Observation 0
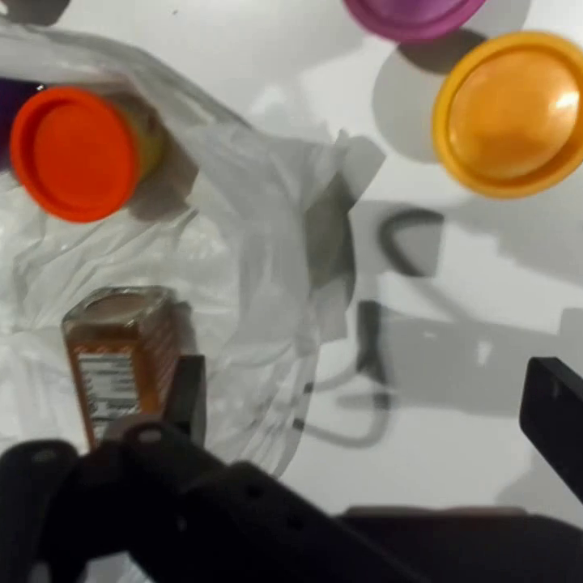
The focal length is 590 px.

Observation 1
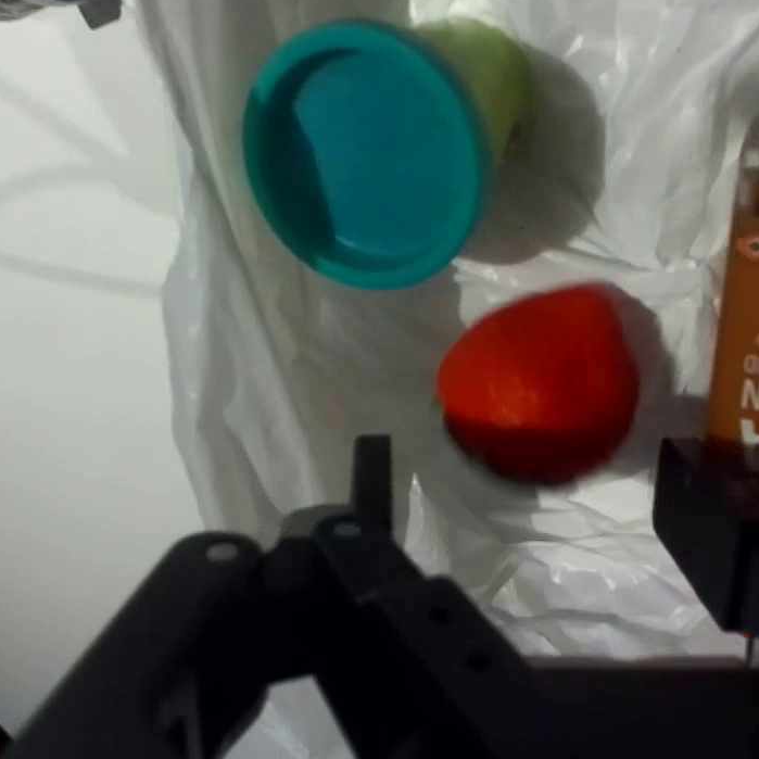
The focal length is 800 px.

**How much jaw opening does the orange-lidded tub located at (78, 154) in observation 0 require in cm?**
5.3 centimetres, roughly.

